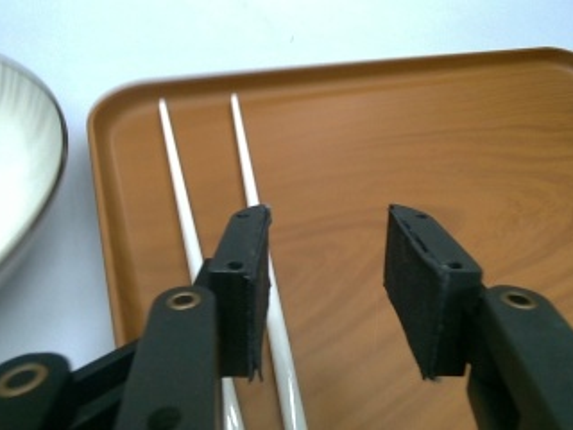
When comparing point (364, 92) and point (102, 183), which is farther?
point (364, 92)

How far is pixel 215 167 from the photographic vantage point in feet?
0.618

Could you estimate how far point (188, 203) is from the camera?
0.168 m

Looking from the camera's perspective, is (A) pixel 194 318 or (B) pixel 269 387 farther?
(B) pixel 269 387

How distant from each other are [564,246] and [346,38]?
0.213 metres

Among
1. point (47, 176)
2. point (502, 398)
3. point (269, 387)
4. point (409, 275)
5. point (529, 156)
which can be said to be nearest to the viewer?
point (502, 398)

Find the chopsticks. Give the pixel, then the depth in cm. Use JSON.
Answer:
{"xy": [244, 154], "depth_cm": 19.4}

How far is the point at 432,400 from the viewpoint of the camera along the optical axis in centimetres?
13.0

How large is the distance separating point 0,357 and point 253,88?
177mm

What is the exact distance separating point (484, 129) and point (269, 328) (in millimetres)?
191

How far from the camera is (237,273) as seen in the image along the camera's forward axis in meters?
0.073

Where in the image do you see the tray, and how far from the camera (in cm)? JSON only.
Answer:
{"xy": [489, 162], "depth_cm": 22.1}

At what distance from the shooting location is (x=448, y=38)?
0.331 metres

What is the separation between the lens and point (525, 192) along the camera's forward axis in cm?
20.7

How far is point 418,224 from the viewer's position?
9.1cm

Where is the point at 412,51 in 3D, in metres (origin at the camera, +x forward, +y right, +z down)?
(0.306, 0.100, -0.130)

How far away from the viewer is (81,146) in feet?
0.624

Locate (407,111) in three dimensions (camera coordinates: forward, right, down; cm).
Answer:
(24.4, 7.6, -6.5)

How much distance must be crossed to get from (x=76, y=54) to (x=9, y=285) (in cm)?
16.3
